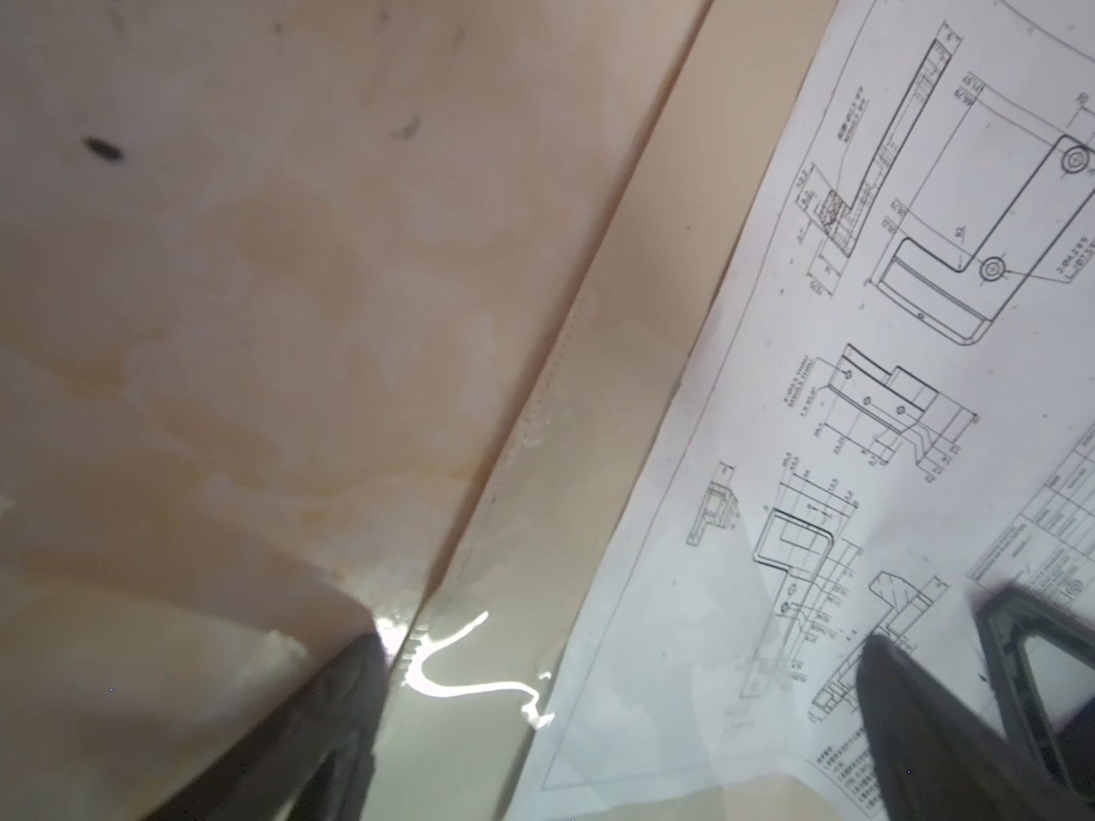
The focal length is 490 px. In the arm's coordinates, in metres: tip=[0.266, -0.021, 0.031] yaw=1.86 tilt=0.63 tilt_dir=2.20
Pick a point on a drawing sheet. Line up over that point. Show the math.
Drawing sheet: pixel (1010, 373)
Going straight down, the gripper lands at: (549, 585)
Gap right in the picture ≈ 0.140 m
Gap up in the picture ≈ 0.037 m
Picture right, in the arm's axes = (cos(yaw), sin(yaw)) = (cos(1.86), sin(1.86)) = (-0.285, 0.958)
Picture up, in the arm's axes = (-sin(yaw), cos(yaw)) = (-0.958, -0.285)
Move = gap right × picture right + gap up × picture up = 0.140 × (-0.285, 0.958) + 0.037 × (-0.958, -0.285) = (-0.075, 0.124) m
New position = tip + move = (0.266, -0.021) + (-0.075, 0.124) = (0.191, 0.103) m
Length of the move = √((-0.075)² + 0.124²) = 0.145 m
Lined up to begin with (within 0.02 m)? 0.145 ≥ 0.02, so no
